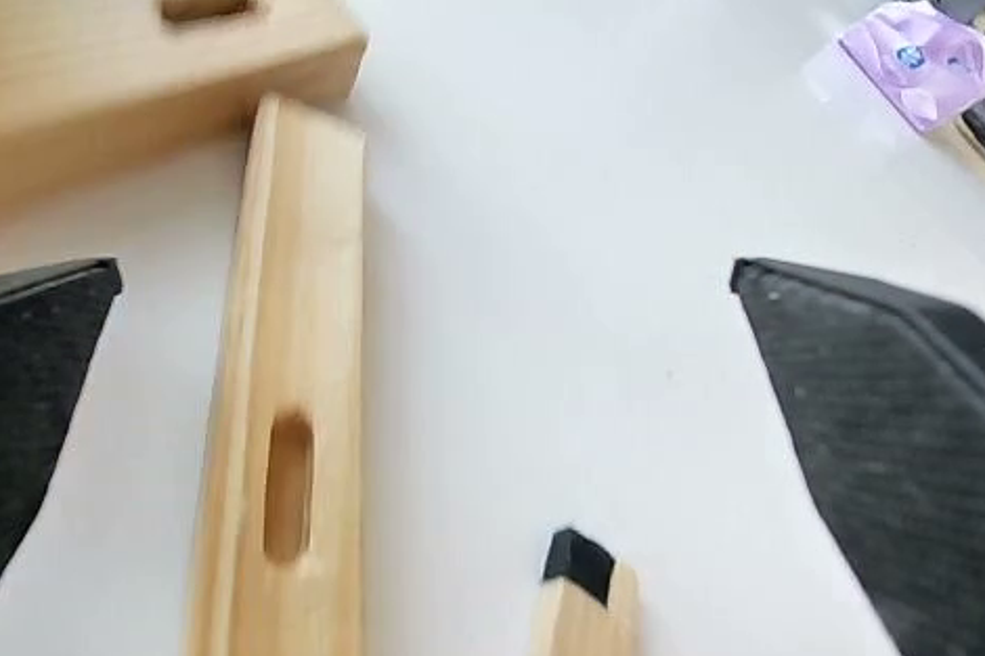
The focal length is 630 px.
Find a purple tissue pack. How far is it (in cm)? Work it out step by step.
Position in the image: (931, 63)
Endpoints: (883, 5), (975, 103)
Size in the image = √((975 − 883)² + (103 − 5)²) = 134 px
Real size ≈ 12.0 cm
Depth = focal length × real size ÷ size in the image = 630 × 12.0 ÷ 134 = 56.4 cm
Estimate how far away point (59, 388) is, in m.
0.081
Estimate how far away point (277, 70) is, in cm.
19.5
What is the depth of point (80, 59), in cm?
15.9
